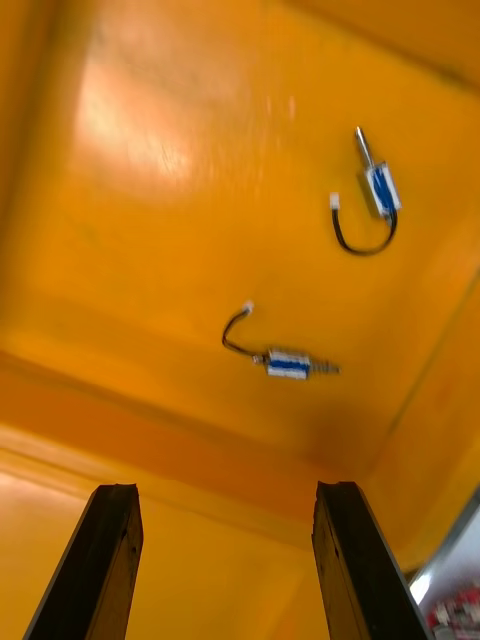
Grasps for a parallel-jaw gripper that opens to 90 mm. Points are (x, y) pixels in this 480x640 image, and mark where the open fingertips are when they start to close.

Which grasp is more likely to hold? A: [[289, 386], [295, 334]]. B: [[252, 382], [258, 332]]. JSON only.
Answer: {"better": "A", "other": "slips"}

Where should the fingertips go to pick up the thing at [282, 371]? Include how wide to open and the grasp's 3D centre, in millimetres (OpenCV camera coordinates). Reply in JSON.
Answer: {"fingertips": [[283, 383], [289, 334]], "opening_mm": 36, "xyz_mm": [39, 34, 273]}

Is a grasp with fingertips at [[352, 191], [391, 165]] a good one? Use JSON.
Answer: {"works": true}

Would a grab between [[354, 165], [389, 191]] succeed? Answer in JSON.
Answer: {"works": false, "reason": "finger_hits_object"}

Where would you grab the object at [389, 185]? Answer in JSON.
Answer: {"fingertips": [[346, 192], [400, 167]]}

